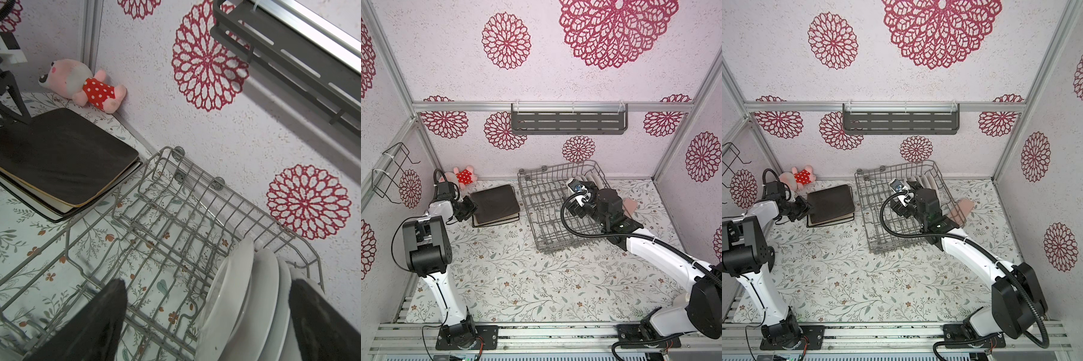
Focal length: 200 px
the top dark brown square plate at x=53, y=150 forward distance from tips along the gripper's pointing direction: 30.1 centimeters
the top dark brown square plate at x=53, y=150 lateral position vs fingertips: left 28.8 centimeters
